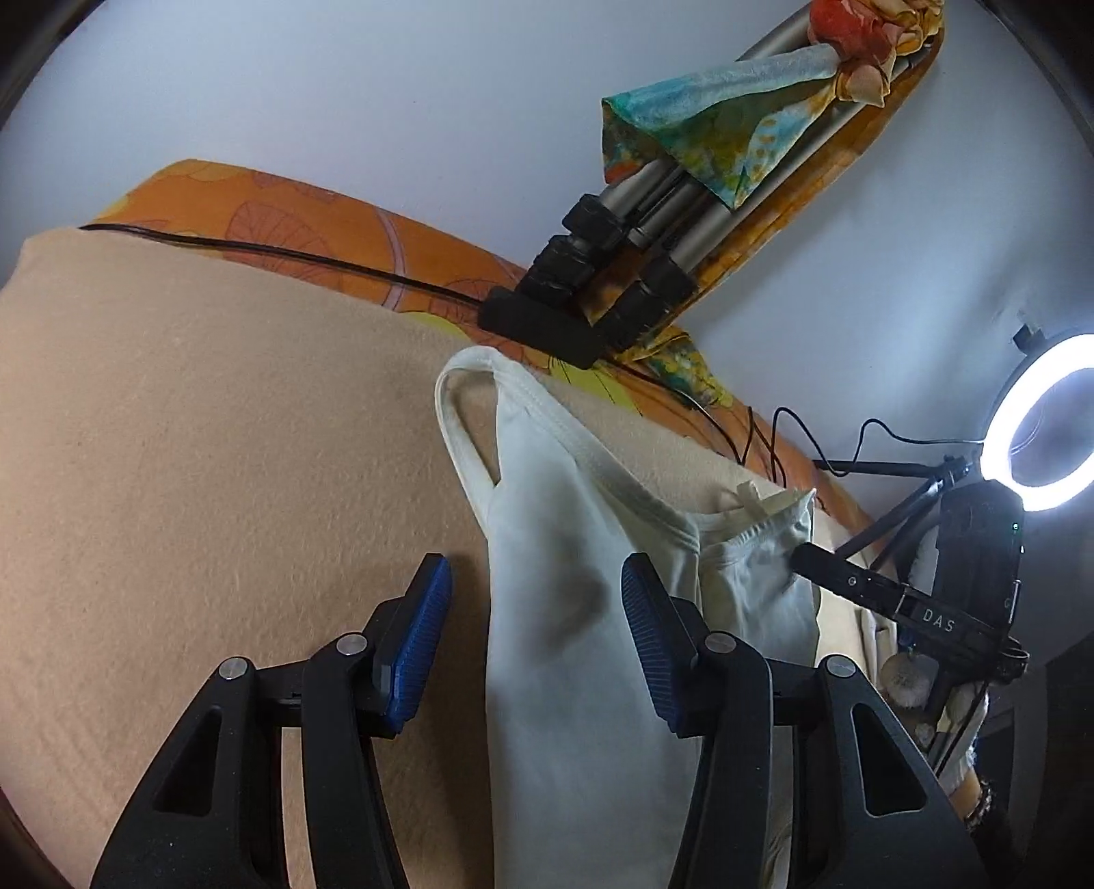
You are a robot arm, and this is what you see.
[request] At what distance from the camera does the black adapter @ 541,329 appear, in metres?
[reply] 0.215 m.
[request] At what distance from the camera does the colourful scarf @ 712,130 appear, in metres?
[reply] 0.131 m.
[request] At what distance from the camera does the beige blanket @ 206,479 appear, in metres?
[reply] 0.094 m.
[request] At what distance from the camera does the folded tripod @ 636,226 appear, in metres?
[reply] 0.195 m.
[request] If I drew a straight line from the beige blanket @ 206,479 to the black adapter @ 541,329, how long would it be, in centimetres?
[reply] It comes to 17.2 cm.
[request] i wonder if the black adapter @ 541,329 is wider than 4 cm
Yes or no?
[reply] no
